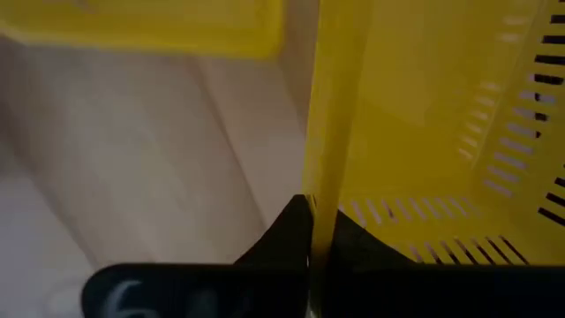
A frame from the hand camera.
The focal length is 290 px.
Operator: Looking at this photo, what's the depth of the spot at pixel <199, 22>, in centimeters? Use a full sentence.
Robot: The range from the camera to the spot at pixel <199, 22> is 16.8 centimeters.
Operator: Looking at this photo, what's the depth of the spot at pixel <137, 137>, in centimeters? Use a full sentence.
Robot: The range from the camera to the spot at pixel <137, 137> is 18.9 centimeters.
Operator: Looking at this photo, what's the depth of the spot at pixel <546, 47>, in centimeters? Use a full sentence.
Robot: The range from the camera to the spot at pixel <546, 47> is 15.2 centimeters.
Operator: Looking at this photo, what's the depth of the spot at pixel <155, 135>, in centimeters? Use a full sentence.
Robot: The range from the camera to the spot at pixel <155, 135> is 18.9 centimeters.
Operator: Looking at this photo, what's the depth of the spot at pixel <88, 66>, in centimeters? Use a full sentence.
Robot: The range from the camera to the spot at pixel <88, 66> is 17.3 centimeters.
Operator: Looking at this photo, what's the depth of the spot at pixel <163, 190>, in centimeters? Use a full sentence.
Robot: The range from the camera to the spot at pixel <163, 190> is 20.1 centimeters.
